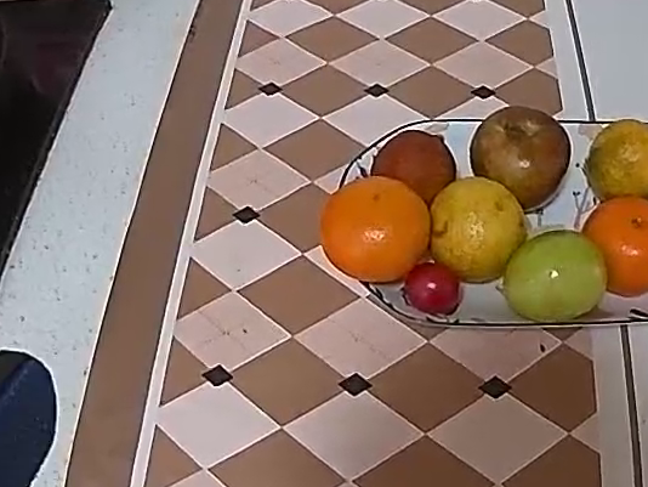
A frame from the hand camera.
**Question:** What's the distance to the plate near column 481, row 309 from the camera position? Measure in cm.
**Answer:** Approximately 44.4 centimetres

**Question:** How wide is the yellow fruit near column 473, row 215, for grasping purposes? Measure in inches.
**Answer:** Approximately 2.2 inches

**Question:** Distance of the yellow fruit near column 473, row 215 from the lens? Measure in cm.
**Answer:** Approximately 42.4 centimetres

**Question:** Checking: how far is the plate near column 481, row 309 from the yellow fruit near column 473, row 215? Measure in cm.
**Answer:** Approximately 6.4 centimetres

